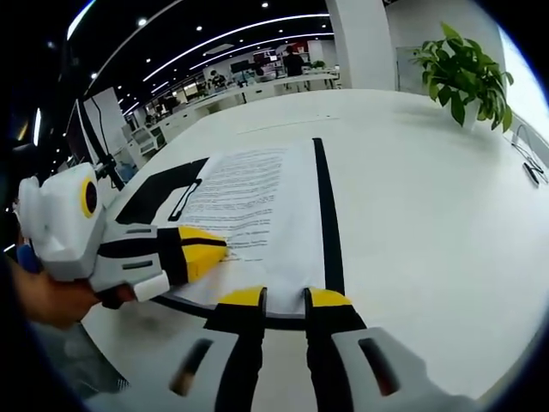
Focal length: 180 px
Q: How far from the camera would you say the page seen at (257, 197) is?
[A] 66 millimetres
[B] 382 millimetres
[C] 213 millimetres
[D] 118 millimetres
A: C
Q: How much is the distance from the page seen at (257, 197) to the spot at pixel (432, 246)?
[A] 342 millimetres
[B] 200 millimetres
A: B
Q: I'm wondering how far the spot at pixel (433, 157) is from the spot at pixel (250, 73).
[A] 5776 millimetres
[B] 9779 millimetres
[C] 2015 millimetres
[D] 3412 millimetres
A: A
